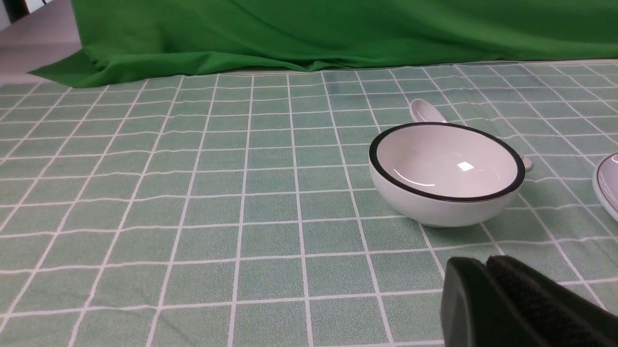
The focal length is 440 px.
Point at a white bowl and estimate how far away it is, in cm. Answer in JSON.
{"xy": [446, 168], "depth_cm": 36.4}
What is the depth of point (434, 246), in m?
0.328
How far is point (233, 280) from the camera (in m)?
0.303
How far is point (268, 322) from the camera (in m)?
0.275
